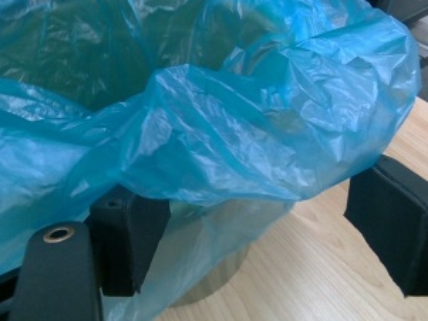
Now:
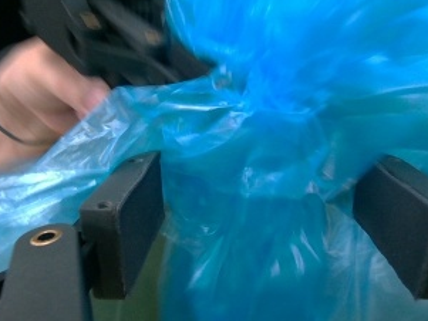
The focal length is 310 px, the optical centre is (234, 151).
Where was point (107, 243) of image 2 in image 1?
on the gripper
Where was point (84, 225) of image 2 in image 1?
on the gripper
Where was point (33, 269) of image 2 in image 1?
on the gripper
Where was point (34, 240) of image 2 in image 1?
on the gripper
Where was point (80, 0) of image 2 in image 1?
out of view
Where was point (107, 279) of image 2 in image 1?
on the gripper
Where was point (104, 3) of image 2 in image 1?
out of view
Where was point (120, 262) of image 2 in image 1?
on the gripper
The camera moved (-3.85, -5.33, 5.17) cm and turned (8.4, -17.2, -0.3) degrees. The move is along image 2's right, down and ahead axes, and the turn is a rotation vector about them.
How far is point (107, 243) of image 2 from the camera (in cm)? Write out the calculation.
Match in image 1: it moves with the camera, so can't triangulate
Estimated depth ≈ 7.3 cm
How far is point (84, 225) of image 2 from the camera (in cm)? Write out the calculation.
Match in image 1: it moves with the camera, so can't triangulate
Estimated depth ≈ 7.1 cm
